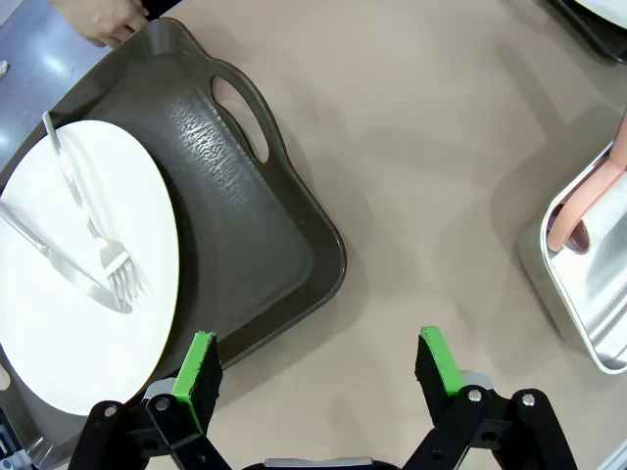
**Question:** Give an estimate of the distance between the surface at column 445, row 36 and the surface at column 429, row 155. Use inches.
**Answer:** Approx. 4.5 inches

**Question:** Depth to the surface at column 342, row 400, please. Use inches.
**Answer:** Approx. 9.1 inches

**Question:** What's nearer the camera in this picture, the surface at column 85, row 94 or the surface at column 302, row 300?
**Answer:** The surface at column 302, row 300

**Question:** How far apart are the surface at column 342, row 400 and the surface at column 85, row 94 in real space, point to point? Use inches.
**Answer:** Approx. 13.6 inches

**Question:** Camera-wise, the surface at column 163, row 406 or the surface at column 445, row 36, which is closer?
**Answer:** The surface at column 163, row 406

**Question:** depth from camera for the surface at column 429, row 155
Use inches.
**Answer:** Approx. 9.5 inches

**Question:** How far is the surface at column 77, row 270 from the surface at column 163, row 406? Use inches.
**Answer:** Approx. 9.0 inches

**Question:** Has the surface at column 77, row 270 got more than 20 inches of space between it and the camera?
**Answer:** No

